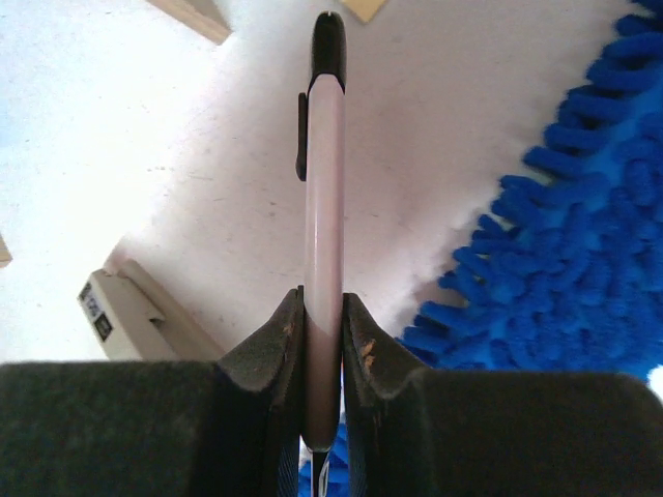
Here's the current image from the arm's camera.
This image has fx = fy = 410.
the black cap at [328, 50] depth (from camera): 5.3 in
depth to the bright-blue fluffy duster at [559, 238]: 6.3 in
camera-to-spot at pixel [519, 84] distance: 7.4 in
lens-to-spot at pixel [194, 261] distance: 10.3 in
